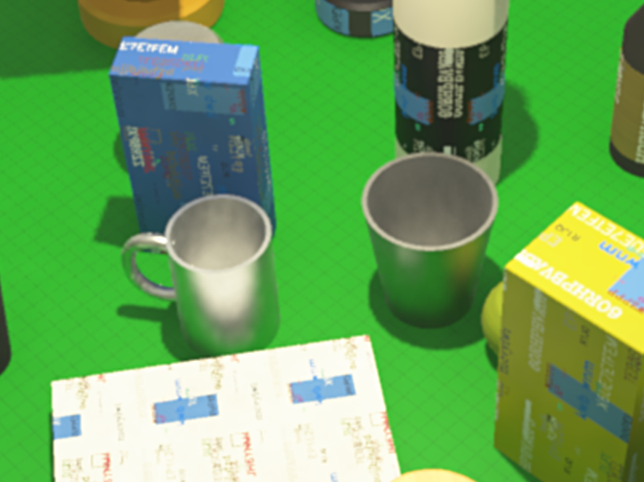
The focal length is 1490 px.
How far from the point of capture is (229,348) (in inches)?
38.74

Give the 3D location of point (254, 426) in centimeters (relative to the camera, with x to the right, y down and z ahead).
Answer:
(-4.1, 11.5, 92.3)

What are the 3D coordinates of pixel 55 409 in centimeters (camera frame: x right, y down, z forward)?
(-16.8, 10.6, 93.9)

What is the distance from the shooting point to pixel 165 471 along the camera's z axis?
0.904 m

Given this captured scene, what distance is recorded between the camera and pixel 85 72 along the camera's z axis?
3.926ft

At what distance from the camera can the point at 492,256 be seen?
3.431 feet

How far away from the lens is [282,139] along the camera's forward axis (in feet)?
3.719

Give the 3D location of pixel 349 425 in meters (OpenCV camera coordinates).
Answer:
(0.016, 0.113, 0.921)

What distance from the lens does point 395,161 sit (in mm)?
979

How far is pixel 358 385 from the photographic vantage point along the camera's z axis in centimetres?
94.1

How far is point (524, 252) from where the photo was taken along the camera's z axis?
819 mm

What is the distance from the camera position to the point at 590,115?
113.5 cm
